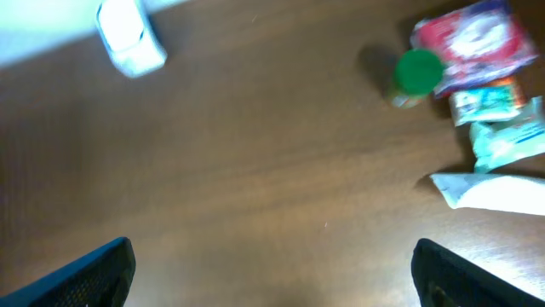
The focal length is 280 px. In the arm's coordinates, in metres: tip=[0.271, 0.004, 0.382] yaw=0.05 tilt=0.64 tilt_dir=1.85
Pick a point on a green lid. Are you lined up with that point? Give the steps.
Green lid: pixel (421, 67)
Where the gripper would land, going straight down: (309, 215)
Gap right in the image ≈ 0.173 m
Gap up in the image ≈ 0.218 m
Image right, in the arm's axes = (cos(yaw), sin(yaw)) = (cos(0.05), sin(0.05)) = (0.999, 0.050)
Image up, in the arm's axes = (-sin(yaw), cos(yaw)) = (-0.050, 0.999)
Move = gap right * image right + gap up * image up = 0.173 * (0.999, 0.050) + 0.218 * (-0.050, 0.999) = (0.162, 0.226) m
Goal = tip + move = (0.271, 0.004) + (0.162, 0.226) = (0.433, 0.230) m
Distance to move = sqrt(0.162^2 + 0.226^2) = 0.278 m
Lined up (within 0.02 m)? 0.278 >= 0.02, so no
